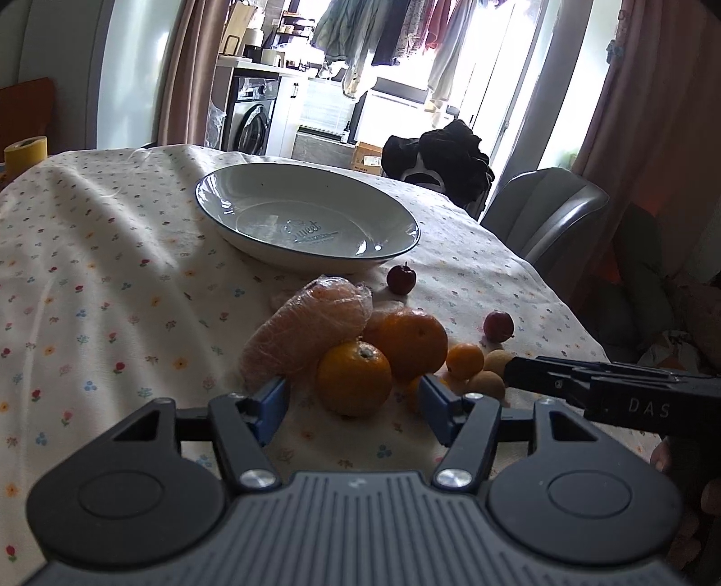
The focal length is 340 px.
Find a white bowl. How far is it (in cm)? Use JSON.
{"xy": [301, 218], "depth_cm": 32.6}
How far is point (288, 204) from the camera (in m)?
0.340
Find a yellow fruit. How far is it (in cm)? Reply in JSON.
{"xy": [411, 338], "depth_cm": 18.4}
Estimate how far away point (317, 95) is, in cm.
243.0
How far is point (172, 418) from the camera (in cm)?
7.7
